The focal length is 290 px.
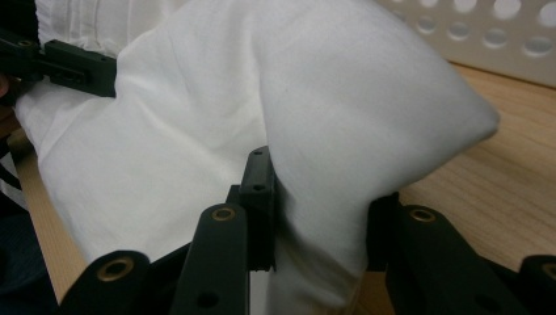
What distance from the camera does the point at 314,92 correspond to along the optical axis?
7.7 cm

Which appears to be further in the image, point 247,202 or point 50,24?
point 50,24

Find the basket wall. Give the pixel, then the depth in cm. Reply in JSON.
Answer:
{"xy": [484, 33], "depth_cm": 12.3}

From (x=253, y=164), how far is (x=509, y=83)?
5.15 inches

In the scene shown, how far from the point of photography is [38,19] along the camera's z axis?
0.579 feet

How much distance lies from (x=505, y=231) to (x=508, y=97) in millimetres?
64

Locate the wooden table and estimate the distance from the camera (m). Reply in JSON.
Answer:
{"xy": [498, 183], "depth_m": 0.116}

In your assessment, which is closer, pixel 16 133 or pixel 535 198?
pixel 535 198

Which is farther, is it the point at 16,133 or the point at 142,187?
the point at 16,133

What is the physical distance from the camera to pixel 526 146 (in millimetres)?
119

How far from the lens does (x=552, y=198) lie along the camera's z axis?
0.108 meters

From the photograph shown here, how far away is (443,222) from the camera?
69 millimetres

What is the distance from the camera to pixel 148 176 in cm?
12.3

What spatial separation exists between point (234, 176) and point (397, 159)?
65 mm

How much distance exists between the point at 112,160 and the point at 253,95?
0.077m

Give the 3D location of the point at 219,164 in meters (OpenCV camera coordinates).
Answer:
(-0.023, 0.003, 0.116)

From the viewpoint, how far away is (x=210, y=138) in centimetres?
11.7

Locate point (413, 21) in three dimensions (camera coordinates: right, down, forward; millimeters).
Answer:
(68, -68, 141)

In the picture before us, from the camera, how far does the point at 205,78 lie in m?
0.113
